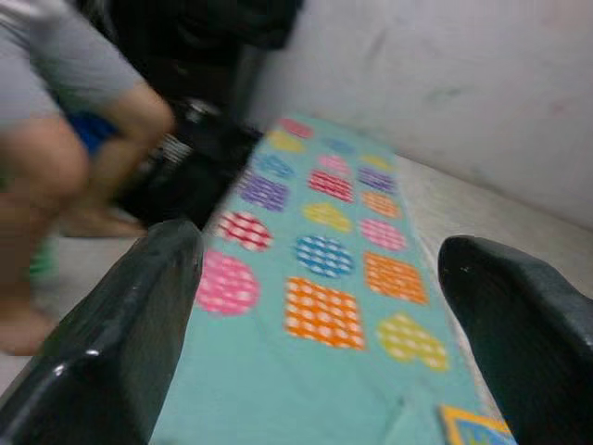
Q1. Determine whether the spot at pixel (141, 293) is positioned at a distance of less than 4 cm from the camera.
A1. no

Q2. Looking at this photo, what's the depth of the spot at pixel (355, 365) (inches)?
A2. Roughly 21 in from the viewpoint.

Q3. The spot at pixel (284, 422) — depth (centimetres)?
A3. Approximately 43 cm.

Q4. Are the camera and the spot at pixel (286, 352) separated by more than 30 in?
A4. no

